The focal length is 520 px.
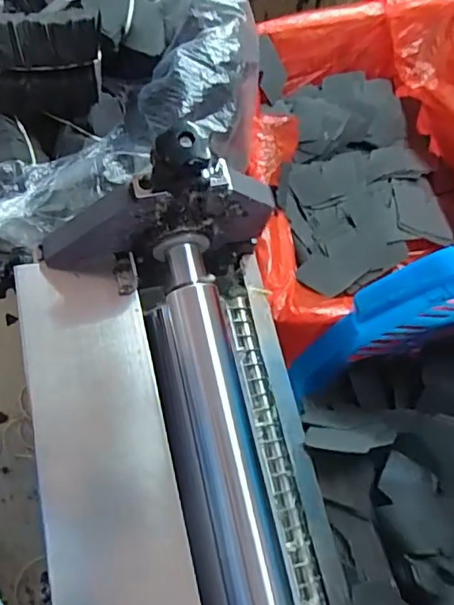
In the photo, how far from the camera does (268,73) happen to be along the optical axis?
2.125ft

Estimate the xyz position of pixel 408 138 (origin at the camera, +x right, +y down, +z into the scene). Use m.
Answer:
(0.230, -0.217, 0.697)

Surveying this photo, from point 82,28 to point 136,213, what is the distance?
0.594 ft

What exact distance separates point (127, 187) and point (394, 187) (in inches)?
15.27

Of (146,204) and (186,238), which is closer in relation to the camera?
(146,204)

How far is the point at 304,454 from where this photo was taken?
0.473 metres

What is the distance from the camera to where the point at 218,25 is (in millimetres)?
479

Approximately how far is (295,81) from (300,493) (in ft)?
1.659

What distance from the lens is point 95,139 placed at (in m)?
0.516

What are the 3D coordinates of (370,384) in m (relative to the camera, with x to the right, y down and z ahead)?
(0.151, 0.086, 0.600)

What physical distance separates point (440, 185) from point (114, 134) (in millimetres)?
398

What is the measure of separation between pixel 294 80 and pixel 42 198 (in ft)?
1.296

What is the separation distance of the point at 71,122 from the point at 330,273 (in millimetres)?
336

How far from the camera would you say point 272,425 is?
18.10 inches

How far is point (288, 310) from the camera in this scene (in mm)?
529

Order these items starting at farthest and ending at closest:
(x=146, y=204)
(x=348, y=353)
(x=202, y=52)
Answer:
1. (x=348, y=353)
2. (x=202, y=52)
3. (x=146, y=204)

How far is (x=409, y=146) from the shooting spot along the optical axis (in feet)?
2.292

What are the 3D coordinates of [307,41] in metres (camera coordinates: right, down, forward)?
(0.098, -0.330, 0.650)

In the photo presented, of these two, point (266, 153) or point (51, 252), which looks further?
point (266, 153)

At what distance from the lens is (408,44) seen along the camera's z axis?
65.9cm

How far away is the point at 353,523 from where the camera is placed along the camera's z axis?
20.08 inches

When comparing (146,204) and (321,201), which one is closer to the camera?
(146,204)

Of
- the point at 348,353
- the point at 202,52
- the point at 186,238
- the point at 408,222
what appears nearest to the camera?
the point at 186,238
